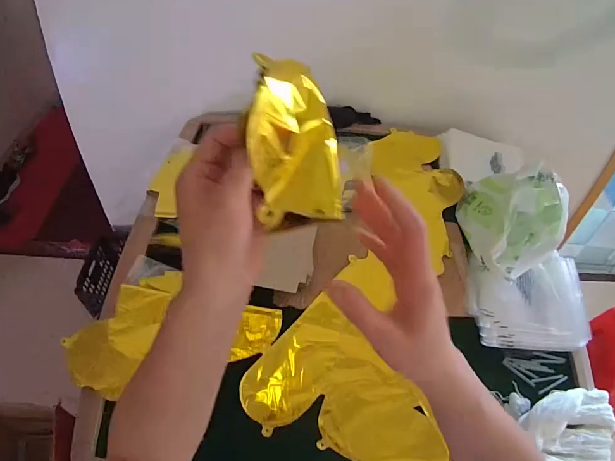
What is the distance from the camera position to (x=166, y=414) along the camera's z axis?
0.257 m

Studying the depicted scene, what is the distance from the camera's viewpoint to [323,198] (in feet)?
0.848

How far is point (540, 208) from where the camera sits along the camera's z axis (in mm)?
763

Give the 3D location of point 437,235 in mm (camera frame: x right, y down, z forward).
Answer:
(278, 9, 805)

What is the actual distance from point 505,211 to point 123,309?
73.6cm

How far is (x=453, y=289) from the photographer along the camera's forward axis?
0.708 m

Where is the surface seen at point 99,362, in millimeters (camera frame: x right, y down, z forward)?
(-346, 212, 548)

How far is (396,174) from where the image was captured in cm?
89.3

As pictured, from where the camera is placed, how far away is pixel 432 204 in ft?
2.767

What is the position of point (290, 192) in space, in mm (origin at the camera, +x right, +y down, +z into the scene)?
(-11, -25, 251)

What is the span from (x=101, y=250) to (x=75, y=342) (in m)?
1.086

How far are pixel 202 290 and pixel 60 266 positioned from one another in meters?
2.019

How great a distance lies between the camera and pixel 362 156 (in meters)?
0.942

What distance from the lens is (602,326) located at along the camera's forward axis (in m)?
0.964

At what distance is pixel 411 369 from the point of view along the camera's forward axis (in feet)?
0.823
